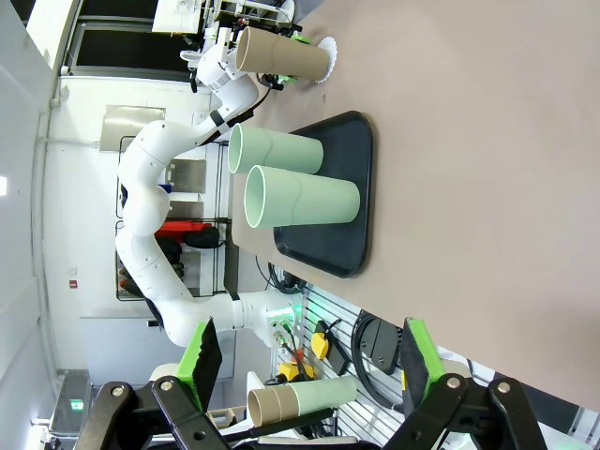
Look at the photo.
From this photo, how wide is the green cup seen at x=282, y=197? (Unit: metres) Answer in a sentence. A grasp on the green cup seen at x=282, y=197 requires a jaw opening of about 0.072 metres.
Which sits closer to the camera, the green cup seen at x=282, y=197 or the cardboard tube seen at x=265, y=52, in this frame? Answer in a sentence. The green cup seen at x=282, y=197 and the cardboard tube seen at x=265, y=52 differ in depth, and the closer of them is the green cup.
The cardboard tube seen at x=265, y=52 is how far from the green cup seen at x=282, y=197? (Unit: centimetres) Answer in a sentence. The vector from the green cup seen at x=282, y=197 to the cardboard tube seen at x=265, y=52 has a length of 28.2 centimetres.
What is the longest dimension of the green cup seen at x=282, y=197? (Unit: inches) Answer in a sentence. The estimate for the length of the green cup seen at x=282, y=197 is 6.8 inches.
